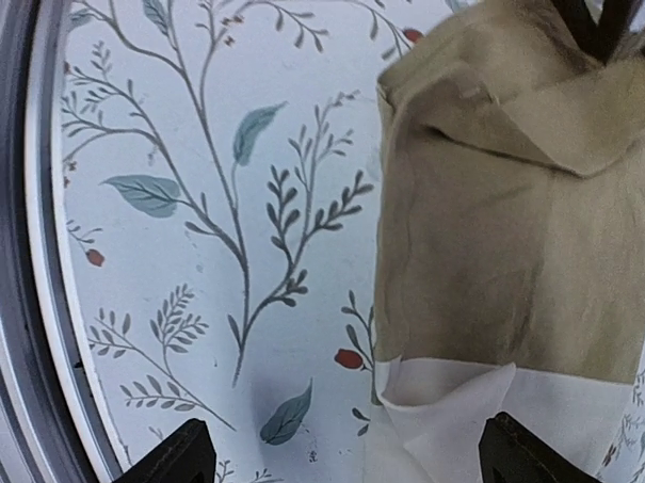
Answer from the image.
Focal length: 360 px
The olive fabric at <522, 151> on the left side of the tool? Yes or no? No.
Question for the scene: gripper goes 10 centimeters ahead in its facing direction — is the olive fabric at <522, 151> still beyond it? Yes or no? No.
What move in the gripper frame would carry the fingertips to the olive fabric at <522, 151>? 6.9 centimeters to the right, 6.9 centimeters up, 6.9 centimeters forward.
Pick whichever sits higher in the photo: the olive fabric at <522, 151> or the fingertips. The olive fabric at <522, 151>.
